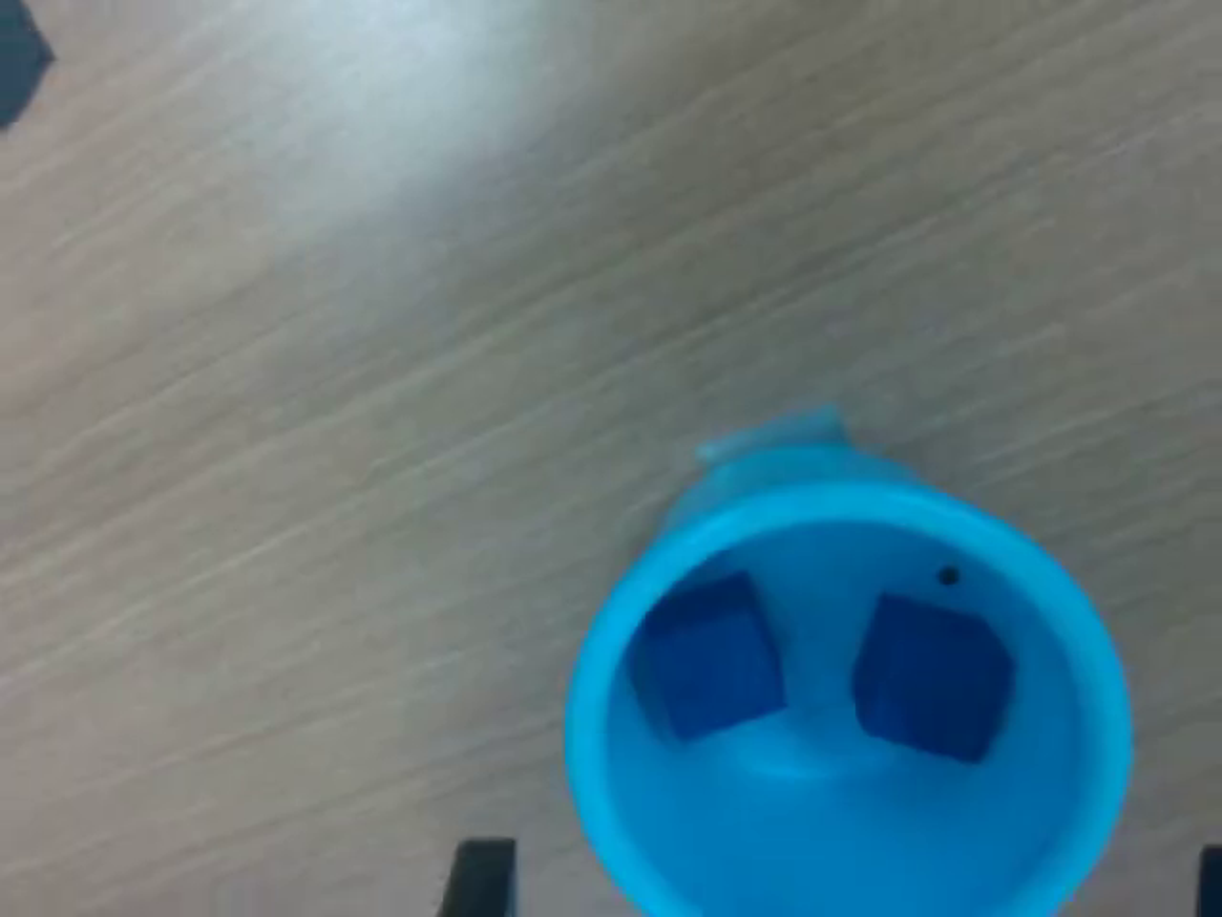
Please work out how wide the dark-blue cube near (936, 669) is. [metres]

0.034 metres

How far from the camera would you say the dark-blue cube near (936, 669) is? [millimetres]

253 millimetres

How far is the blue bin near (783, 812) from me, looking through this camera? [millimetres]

279 millimetres

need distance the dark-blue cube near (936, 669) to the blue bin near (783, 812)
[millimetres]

55 millimetres

